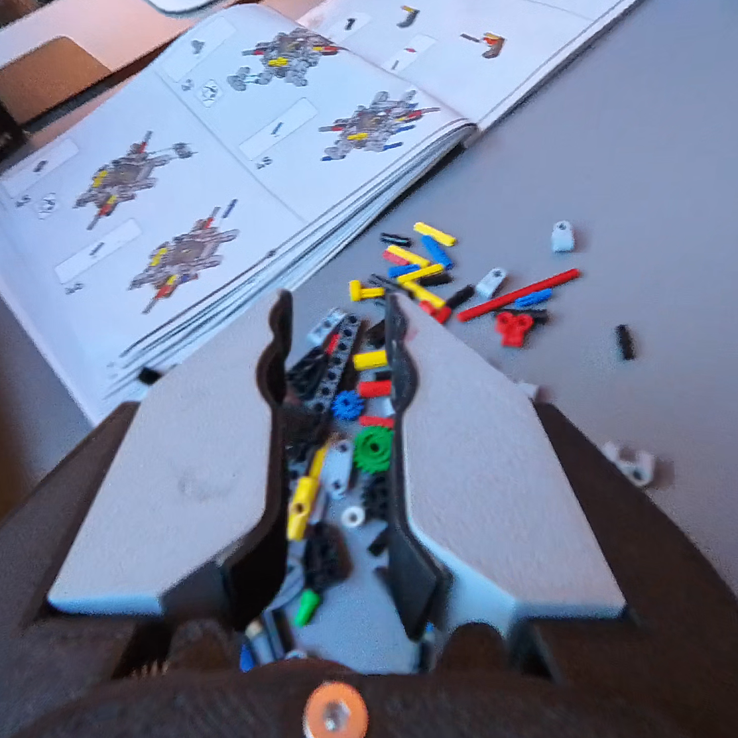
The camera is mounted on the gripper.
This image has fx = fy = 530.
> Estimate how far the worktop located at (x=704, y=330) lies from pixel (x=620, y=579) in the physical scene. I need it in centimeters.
approx. 21.6 cm
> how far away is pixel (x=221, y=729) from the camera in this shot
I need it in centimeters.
approx. 5.0 cm
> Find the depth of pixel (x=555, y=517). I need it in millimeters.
approx. 76 mm
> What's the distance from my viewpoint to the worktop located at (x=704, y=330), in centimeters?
approx. 24.6 cm
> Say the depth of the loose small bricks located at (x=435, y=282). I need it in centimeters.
approx. 27.0 cm
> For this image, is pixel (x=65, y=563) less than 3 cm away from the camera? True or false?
false
